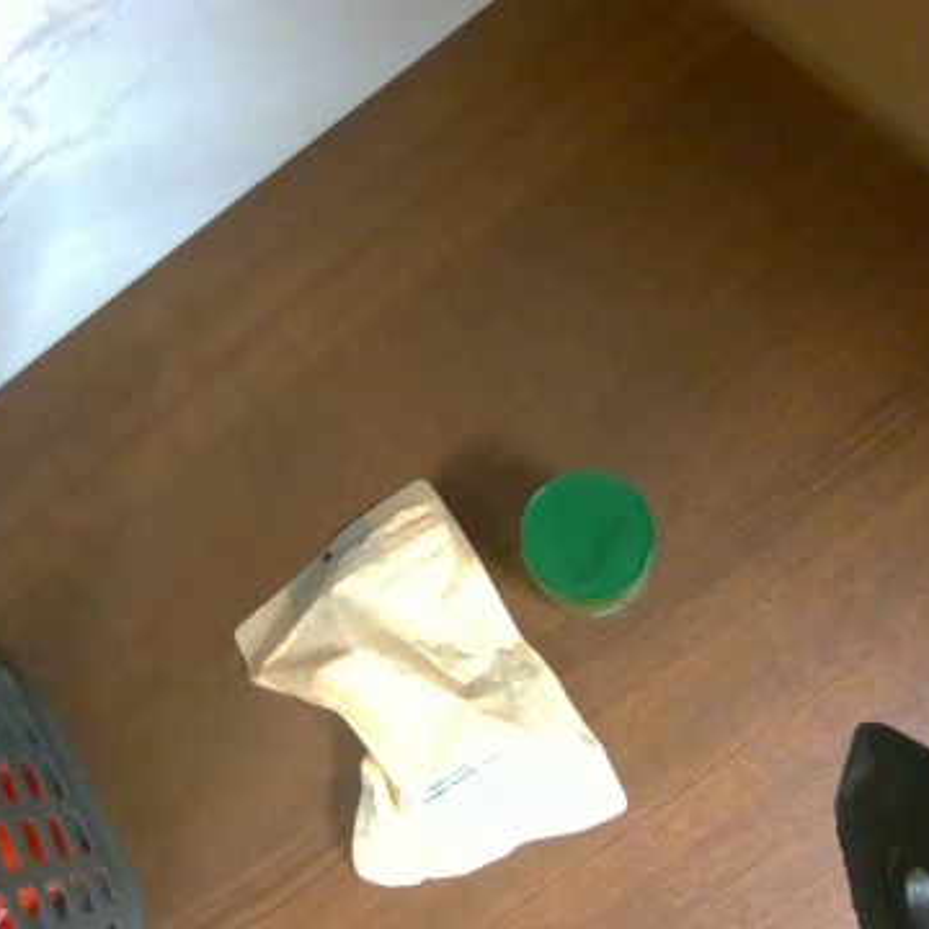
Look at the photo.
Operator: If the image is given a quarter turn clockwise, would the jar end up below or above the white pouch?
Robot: below
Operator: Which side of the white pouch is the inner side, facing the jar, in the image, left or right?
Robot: right
